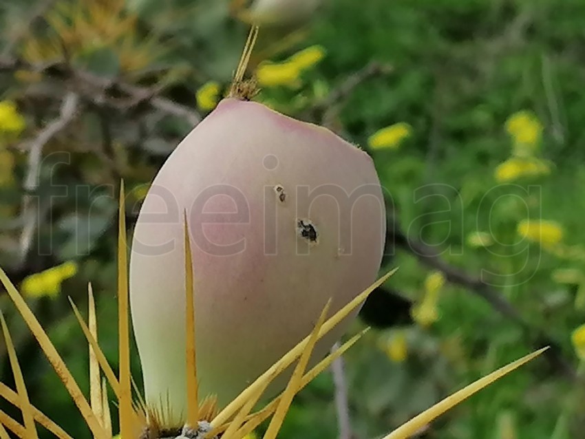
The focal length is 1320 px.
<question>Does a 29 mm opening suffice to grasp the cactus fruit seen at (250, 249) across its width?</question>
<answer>no</answer>
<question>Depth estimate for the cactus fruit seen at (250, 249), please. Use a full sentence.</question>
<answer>In camera coordinates, the cactus fruit seen at (250, 249) has a depth of 268 mm.</answer>
